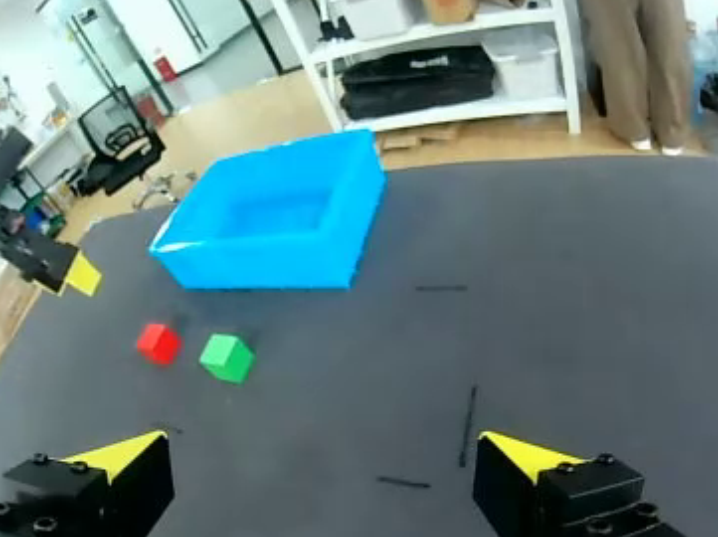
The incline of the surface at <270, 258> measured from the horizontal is 87°.
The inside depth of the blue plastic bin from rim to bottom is 3 inches.
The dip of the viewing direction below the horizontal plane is 42°.
